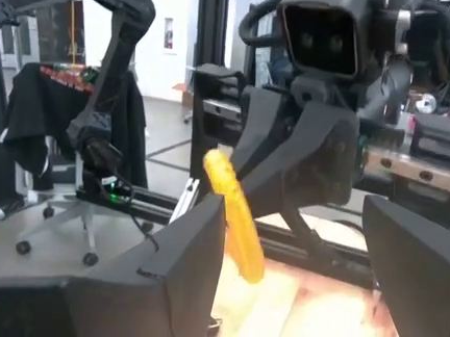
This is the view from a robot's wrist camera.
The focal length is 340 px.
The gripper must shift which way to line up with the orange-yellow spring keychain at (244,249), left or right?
left
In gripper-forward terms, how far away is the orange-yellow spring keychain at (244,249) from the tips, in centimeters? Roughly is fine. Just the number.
1
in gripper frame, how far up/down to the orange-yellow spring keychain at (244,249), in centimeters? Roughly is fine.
2 down
